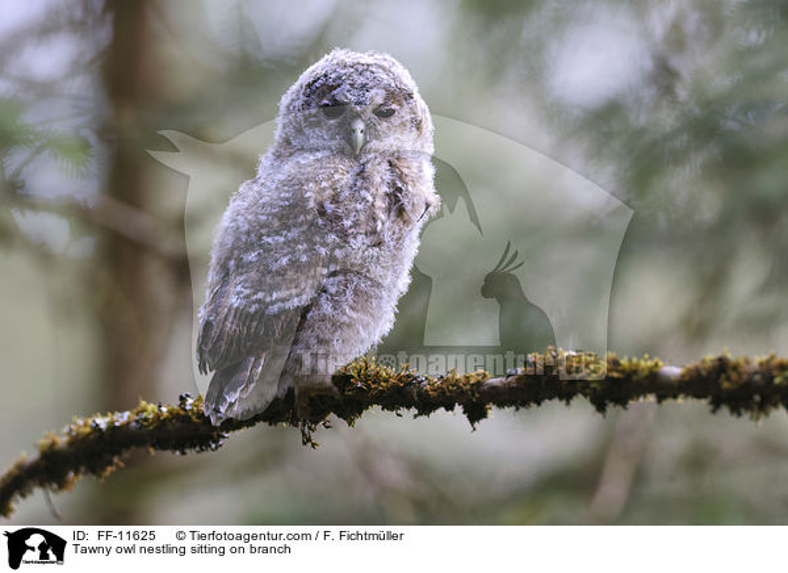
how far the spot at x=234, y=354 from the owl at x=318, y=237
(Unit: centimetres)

I'd say 9.0 cm.

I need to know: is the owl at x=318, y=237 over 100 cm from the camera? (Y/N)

N

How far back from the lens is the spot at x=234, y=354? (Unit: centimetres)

50.8 cm or so.

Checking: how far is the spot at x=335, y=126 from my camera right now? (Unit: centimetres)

That's 57.6 cm.

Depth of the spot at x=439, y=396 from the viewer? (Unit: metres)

It's about 0.486 m away.

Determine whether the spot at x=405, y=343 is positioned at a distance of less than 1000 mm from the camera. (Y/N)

Y

